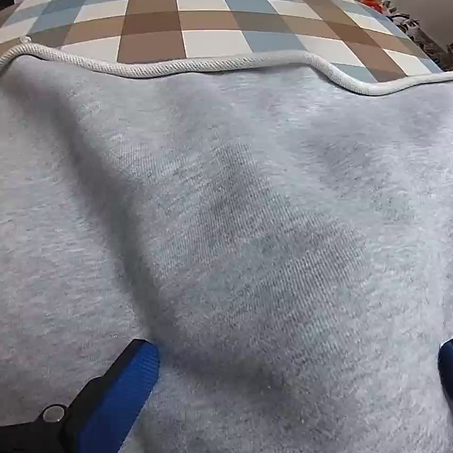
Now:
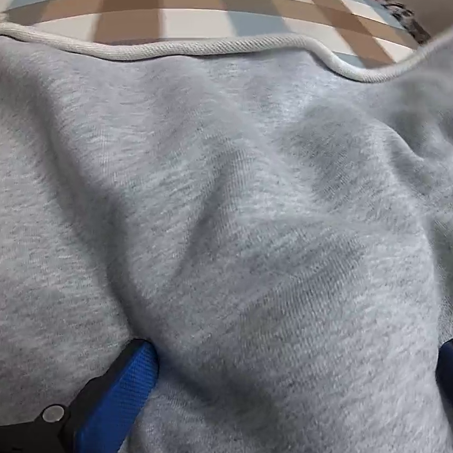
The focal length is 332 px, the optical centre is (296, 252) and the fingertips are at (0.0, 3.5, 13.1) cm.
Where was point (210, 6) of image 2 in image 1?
[224, 26]
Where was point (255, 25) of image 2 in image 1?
[267, 42]
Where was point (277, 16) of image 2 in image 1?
[289, 33]
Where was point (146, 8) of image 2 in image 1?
[165, 30]
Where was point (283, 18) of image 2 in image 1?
[296, 35]
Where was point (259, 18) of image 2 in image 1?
[271, 36]
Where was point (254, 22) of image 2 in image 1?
[266, 39]
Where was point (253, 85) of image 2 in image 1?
[261, 96]
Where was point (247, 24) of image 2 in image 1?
[260, 41]
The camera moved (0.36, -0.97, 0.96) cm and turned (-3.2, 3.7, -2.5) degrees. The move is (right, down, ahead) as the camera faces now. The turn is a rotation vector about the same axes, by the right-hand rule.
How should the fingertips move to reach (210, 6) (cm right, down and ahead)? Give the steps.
In image 1: (224, 26)
Lens distortion: too large to triangulate
Depth ≈ 21.4 cm
Right of the camera ≈ -7.2 cm
Down from the camera ≈ -20.6 cm
Offset = (right, down, depth) − fingertips = (-7.2, -20.6, 21.4) − (0.0, 3.5, 13.1) = (-7.2, -24.1, 8.3) cm
Between the fingers? no
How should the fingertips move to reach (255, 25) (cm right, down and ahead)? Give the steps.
In image 1: (267, 42)
Lens distortion: too large to triangulate
Depth ≈ 22.1 cm
Right of the camera ≈ -3.4 cm
Down from the camera ≈ -18.5 cm
Offset = (right, down, depth) − fingertips = (-3.4, -18.5, 22.1) − (0.0, 3.5, 13.1) = (-3.4, -22.0, 9.0) cm
Between the fingers? no
